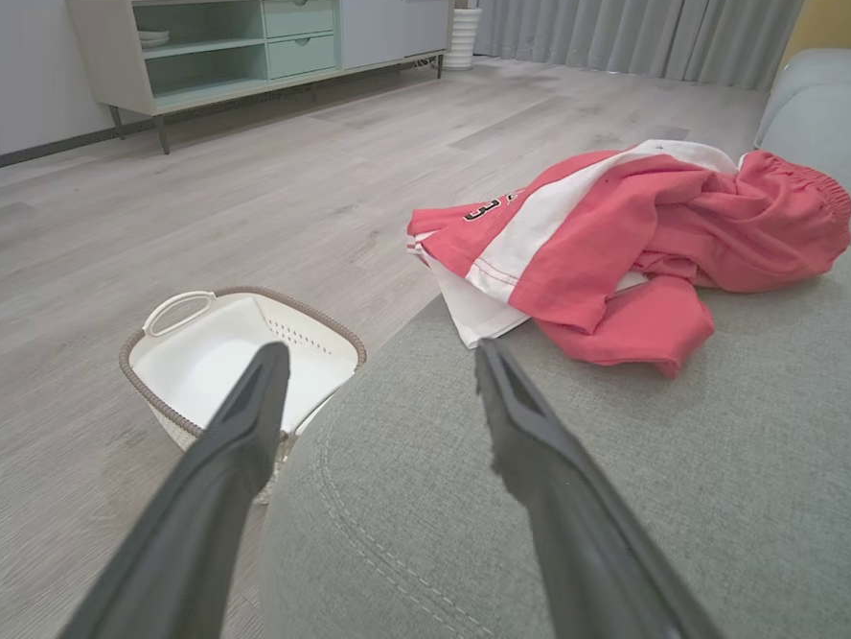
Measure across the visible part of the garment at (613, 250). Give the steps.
Real size ~ 28.1 cm
Edge pixels: (409, 225), (813, 276)
Apparent size = sqrt((813 - 409)**2 + (276 - 225)**2) = 407 px
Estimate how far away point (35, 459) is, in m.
0.66
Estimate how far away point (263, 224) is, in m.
1.26
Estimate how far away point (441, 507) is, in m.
0.22
